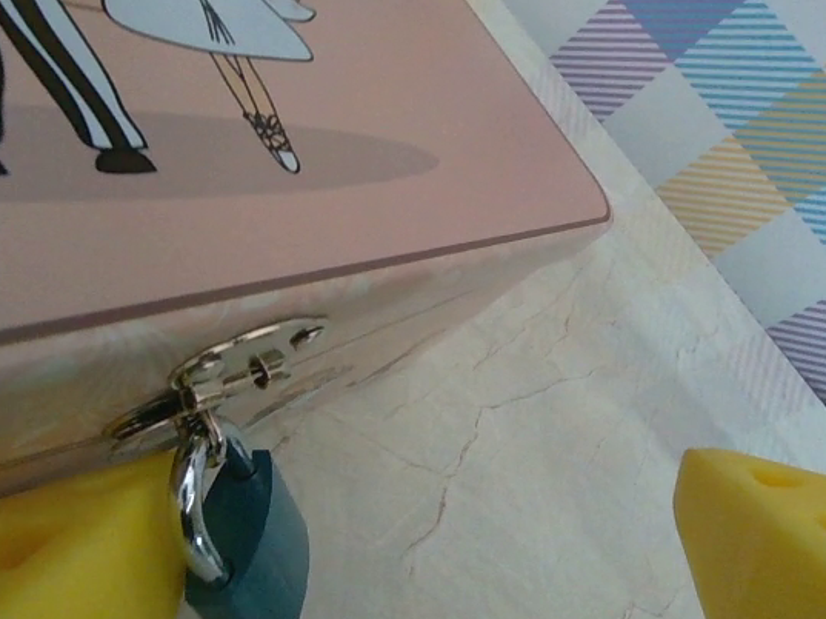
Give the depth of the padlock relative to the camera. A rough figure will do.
That's 3 inches.

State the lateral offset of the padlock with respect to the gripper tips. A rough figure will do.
1 inch left, more or less.

